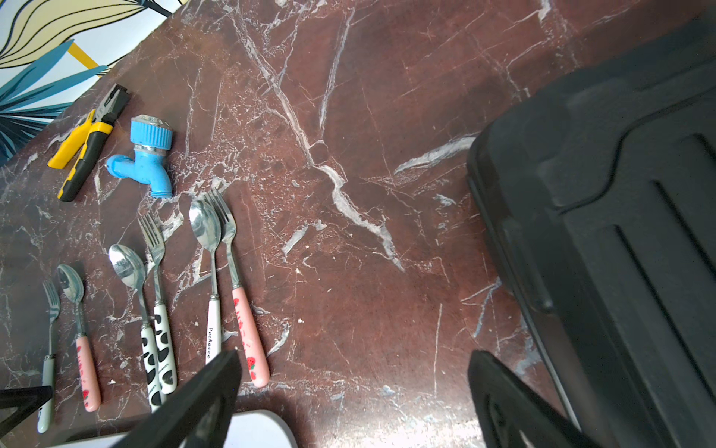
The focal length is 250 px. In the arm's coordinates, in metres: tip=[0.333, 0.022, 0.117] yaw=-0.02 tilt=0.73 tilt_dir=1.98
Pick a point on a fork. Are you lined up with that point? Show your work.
Fork: pixel (257, 363)
Going straight down, the gripper lands at: (400, 318)
Gap right in the picture ≈ -0.123 m
Gap up in the picture ≈ -0.040 m
Picture right, in the arm's axes = (cos(yaw), sin(yaw)) = (cos(-0.02), sin(-0.02)) = (1.000, -0.020)
Picture up, in the arm's axes = (-sin(yaw), cos(yaw)) = (0.020, 1.000)
Move = gap right × picture right + gap up × picture up = -0.123 × (1.000, -0.020) + (-0.040) × (0.020, 1.000) = (-0.124, -0.038) m
Goal = tip + move = (0.333, 0.022) + (-0.124, -0.038) = (0.209, -0.016) m
Distance to move = √((-0.124)² + (-0.038)²) = 0.130 m
Lined up (within 0.02 m)? 0.130 ≥ 0.02, so no
